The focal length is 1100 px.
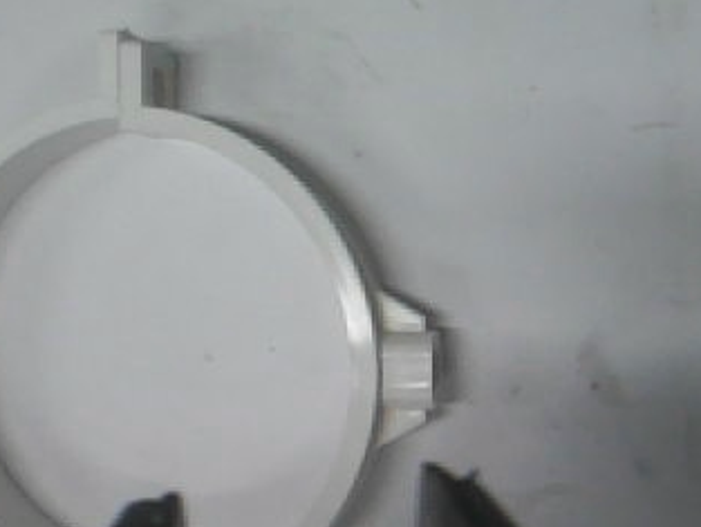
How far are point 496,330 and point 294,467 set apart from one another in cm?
5.9

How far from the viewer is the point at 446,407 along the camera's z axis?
25.8 cm

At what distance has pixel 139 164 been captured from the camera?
27.4 cm

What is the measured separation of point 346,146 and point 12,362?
0.10m

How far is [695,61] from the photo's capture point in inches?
9.66

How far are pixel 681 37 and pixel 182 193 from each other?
0.396 ft

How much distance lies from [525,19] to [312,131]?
2.16 inches

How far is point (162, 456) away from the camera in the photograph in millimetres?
273

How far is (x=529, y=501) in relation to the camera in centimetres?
25.4

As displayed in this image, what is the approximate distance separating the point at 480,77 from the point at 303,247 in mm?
57

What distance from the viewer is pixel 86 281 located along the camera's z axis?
278 millimetres

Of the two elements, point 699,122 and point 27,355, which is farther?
point 27,355

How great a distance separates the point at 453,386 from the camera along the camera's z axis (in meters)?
0.26

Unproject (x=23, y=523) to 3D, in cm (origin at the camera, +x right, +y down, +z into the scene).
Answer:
(-8.2, 6.5, 27.2)

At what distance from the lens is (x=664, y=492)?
248 millimetres

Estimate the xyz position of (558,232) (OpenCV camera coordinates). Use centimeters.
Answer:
(4.7, -0.7, 25.2)

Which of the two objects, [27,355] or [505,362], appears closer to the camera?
[505,362]

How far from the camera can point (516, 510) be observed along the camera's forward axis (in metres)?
0.26

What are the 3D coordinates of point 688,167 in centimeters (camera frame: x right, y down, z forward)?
(7.3, -2.1, 24.6)

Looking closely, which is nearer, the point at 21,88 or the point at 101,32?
the point at 101,32
